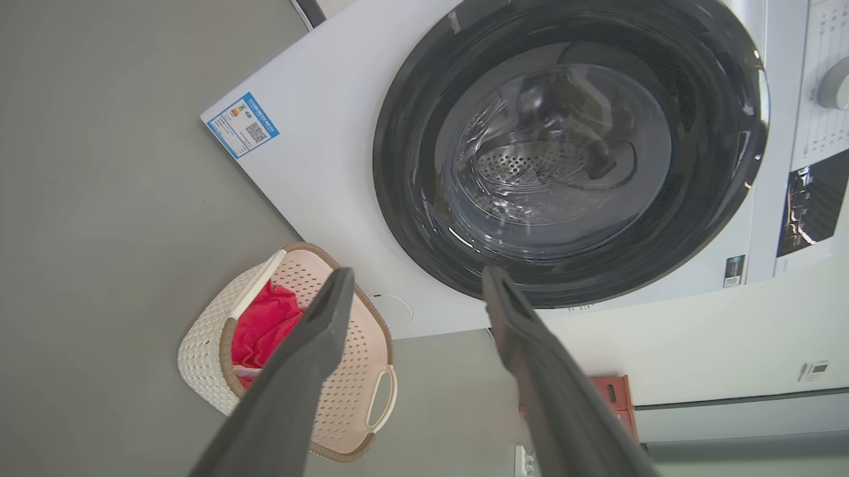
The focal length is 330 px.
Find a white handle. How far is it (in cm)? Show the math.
Position in the image: (369, 429)
Edge pixels: (374, 432), (392, 366)
Apparent span = √((392 - 374)² + (432 - 366)²) = 68 px
Real span ≈ 11.2 cm
Depth = focal length · real span / apparent span = 330 · 11.2 / 68 = 54.4 cm
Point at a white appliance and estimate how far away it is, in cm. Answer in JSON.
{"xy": [305, 106], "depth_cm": 49.2}
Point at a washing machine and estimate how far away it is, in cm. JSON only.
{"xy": [591, 143], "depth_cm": 47.6}
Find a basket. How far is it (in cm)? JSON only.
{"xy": [299, 267], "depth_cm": 53.9}
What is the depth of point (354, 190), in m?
0.565
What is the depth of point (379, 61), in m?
0.430
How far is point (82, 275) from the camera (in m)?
0.379
